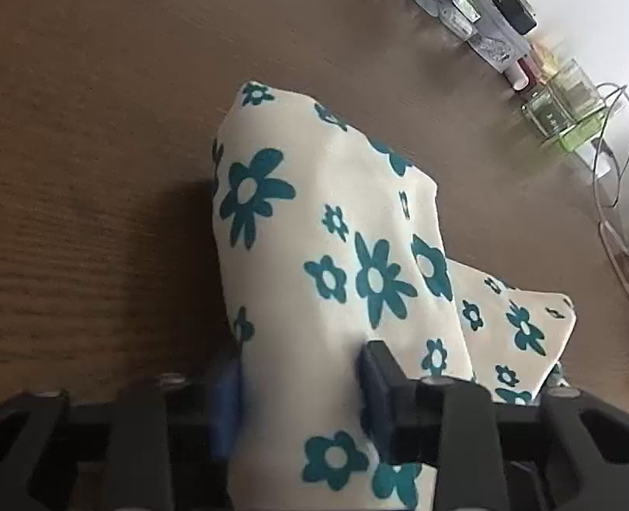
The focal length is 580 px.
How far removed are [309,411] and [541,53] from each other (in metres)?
0.897

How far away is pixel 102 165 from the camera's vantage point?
0.189m

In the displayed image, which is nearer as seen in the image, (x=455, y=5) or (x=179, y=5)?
(x=179, y=5)

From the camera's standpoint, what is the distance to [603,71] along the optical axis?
38.46 inches

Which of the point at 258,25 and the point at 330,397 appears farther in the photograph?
the point at 258,25

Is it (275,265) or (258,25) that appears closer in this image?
(275,265)

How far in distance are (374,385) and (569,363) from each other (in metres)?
0.340

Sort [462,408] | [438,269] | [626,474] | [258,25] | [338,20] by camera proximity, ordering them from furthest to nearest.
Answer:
[338,20] → [258,25] → [438,269] → [462,408] → [626,474]

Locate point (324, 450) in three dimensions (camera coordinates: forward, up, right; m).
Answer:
(0.127, -0.044, 0.002)

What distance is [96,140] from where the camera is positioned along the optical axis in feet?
0.630

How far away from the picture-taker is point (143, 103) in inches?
8.61

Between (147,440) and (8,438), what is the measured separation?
0.082ft

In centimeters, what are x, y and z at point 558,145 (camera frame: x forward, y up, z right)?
(85.5, 17.1, 39.1)

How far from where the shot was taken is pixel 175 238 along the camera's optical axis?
19.7 centimetres

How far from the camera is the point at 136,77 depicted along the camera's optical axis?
0.735 feet

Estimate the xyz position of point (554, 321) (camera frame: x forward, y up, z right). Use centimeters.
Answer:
(31.6, -4.0, 14.0)

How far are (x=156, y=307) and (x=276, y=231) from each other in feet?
0.168

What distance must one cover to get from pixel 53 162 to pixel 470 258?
10.70 inches

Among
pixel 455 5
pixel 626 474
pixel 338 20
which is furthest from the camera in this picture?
pixel 455 5

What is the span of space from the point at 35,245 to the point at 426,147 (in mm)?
316

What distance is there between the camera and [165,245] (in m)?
0.192

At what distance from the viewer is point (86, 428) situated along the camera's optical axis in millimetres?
90

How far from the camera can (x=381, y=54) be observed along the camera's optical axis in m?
0.456
